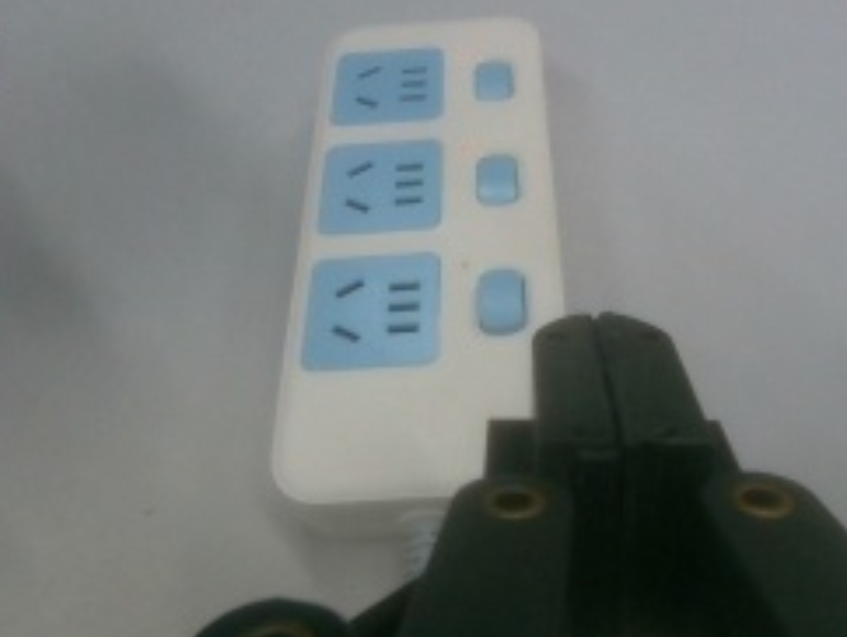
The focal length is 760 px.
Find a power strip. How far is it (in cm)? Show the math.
Location: (428, 292)
Endpoints: (300, 259), (561, 294)
Size in pixels = sqrt((561 - 300)**2 + (294 - 259)**2) = 263 px
Physical size ~ 7.0 cm
Distance from the camera = focal length * physical size / size in pixels = 760 * 7.0 / 263 = 20.2 cm
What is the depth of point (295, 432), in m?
0.176
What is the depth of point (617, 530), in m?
0.081
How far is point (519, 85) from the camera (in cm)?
23.7
